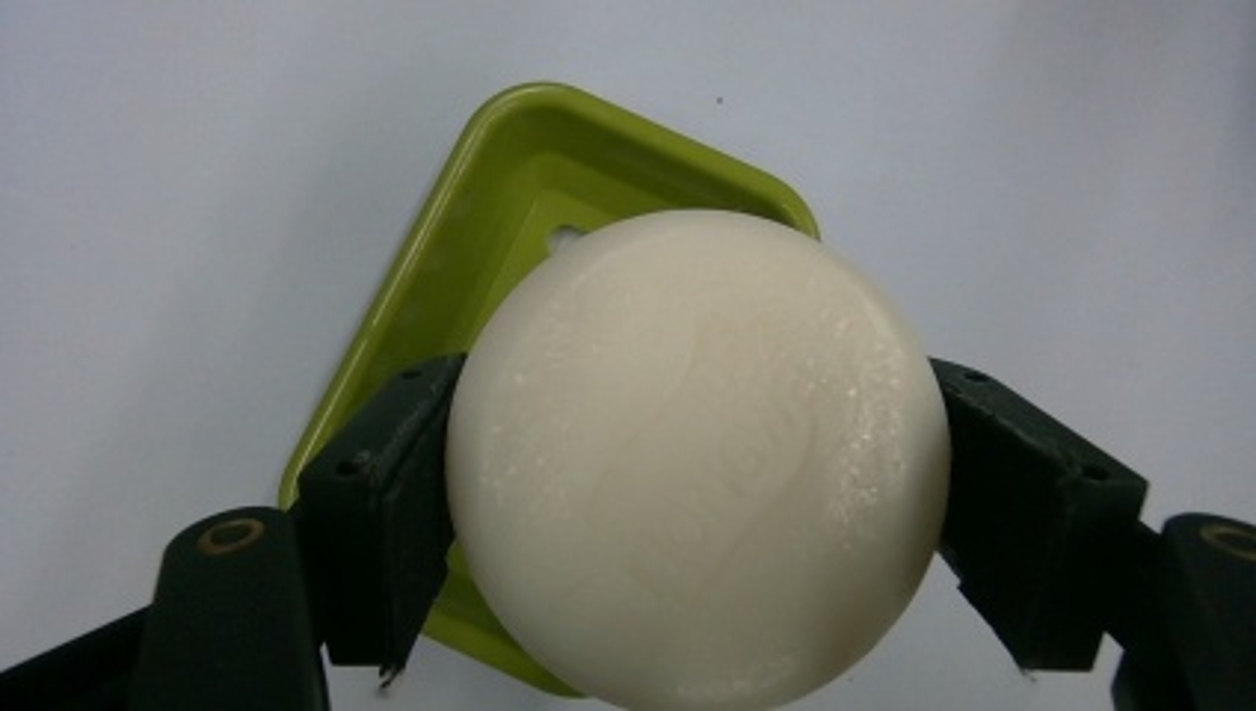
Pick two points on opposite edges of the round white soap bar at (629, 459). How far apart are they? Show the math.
Physical span ≈ 6.0 cm
Edge pixels: (448, 459), (946, 459)
Apparent span = 946 - 448 = 498 px
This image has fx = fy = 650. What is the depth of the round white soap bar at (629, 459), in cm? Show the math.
Distance from the camera = focal length * physical span / apparent span = 650 * 6.0 / 498 = 7.8 cm
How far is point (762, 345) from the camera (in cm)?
7.6
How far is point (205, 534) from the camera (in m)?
0.07
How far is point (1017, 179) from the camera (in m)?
0.20
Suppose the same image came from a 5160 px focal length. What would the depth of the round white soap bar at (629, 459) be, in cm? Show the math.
Distance from the camera = focal length * physical span / apparent span = 5160 * 6.0 / 498 = 62.2 cm
